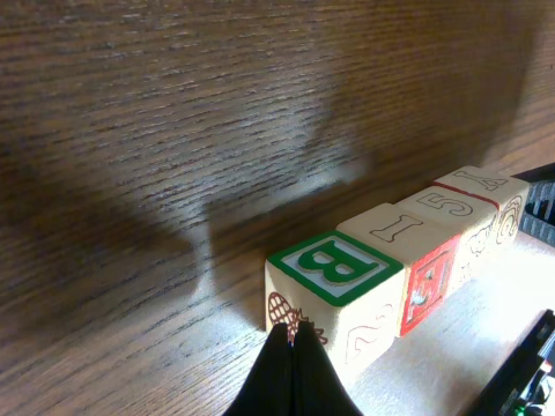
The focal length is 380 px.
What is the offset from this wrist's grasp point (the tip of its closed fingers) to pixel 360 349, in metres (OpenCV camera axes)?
(0.019, 0.005, 0.006)

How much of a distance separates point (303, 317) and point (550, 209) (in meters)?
0.139

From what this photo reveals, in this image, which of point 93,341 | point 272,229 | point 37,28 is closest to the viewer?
point 37,28

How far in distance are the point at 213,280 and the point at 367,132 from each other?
0.219 feet

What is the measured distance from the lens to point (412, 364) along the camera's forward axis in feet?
0.730

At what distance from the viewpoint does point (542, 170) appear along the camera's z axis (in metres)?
0.166

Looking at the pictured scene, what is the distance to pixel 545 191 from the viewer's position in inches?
6.29

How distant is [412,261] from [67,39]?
95mm

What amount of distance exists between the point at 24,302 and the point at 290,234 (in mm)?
67

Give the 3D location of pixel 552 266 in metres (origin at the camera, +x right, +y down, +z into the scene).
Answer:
(0.313, 0.067, 0.408)

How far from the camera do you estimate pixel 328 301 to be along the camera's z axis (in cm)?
9.1

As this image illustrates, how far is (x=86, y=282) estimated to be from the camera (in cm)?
8.0

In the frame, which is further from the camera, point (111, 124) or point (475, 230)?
point (475, 230)

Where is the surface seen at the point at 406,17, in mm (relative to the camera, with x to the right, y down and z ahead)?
(40, -59, 115)

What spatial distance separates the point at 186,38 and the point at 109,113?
0.85 inches

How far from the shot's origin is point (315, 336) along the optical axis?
0.278 ft

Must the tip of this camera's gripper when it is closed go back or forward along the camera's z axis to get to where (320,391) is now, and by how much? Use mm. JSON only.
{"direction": "back", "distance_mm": 32}

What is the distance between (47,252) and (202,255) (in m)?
0.034

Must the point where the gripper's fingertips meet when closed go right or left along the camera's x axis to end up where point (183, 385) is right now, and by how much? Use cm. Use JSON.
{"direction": "left", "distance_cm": 3.1}

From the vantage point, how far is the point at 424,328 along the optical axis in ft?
0.709

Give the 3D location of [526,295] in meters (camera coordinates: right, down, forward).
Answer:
(0.260, 0.091, 0.376)

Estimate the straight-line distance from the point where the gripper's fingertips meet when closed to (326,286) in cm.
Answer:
1.6

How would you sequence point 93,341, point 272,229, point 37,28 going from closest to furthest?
point 37,28, point 93,341, point 272,229

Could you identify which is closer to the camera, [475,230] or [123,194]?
[123,194]

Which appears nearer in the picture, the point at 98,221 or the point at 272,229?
the point at 98,221

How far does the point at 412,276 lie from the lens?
107mm

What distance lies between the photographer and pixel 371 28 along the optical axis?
107mm
